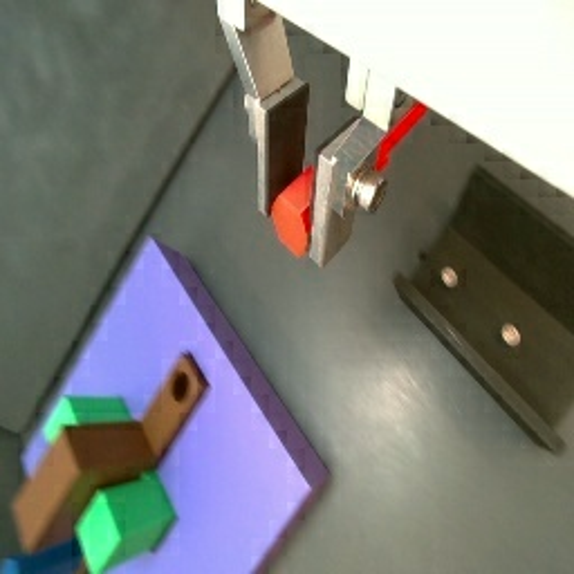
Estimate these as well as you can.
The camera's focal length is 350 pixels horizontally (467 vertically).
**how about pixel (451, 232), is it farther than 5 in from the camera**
Yes

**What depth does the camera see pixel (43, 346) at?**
It's about 431 mm away.

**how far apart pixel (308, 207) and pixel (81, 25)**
Looks like 354 mm.

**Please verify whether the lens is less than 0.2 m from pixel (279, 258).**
No

